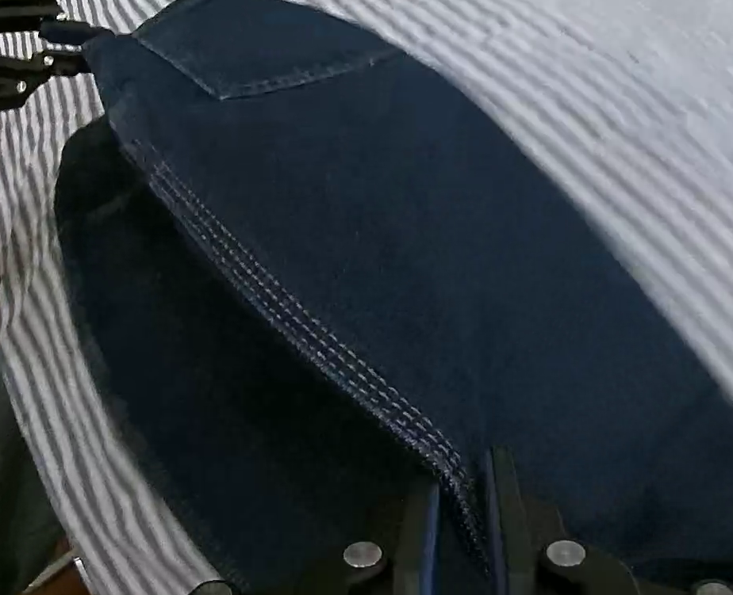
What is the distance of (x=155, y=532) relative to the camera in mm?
236

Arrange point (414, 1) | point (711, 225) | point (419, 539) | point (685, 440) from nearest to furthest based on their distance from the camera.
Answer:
point (419, 539)
point (685, 440)
point (711, 225)
point (414, 1)

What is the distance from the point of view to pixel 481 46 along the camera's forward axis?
325 millimetres

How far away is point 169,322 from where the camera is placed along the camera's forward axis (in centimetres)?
26.3

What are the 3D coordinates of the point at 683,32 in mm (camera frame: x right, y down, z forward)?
(257, -240, 311)

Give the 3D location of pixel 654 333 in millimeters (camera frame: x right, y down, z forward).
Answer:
(144, 17, 214)

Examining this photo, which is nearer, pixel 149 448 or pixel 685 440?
pixel 685 440

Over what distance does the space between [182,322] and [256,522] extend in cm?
11.4

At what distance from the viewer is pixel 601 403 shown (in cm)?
19.7

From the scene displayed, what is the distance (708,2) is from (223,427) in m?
0.547

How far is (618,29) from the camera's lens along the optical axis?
0.319 meters

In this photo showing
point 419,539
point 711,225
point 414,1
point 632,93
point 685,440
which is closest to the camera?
point 419,539

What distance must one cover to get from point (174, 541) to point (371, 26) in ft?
1.271

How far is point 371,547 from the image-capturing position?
0.077m

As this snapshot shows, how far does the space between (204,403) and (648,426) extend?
0.221 metres

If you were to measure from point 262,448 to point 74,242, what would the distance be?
20.3 cm

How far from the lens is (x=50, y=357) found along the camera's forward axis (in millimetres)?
296

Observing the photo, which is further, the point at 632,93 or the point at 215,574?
the point at 632,93

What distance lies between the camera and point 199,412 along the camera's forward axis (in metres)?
0.242

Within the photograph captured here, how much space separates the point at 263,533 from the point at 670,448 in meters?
0.199

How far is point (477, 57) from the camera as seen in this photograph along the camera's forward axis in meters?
0.321

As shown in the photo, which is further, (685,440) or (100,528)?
(100,528)

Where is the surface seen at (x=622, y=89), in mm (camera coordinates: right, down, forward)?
(173, -153, 290)
